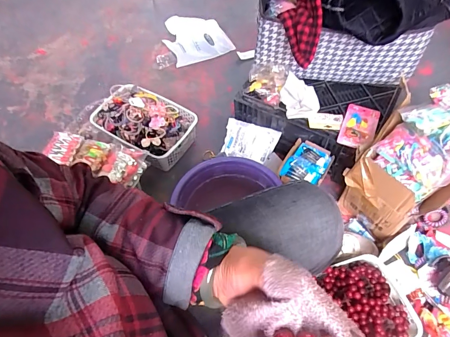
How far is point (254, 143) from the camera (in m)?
0.916
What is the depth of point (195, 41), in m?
1.249
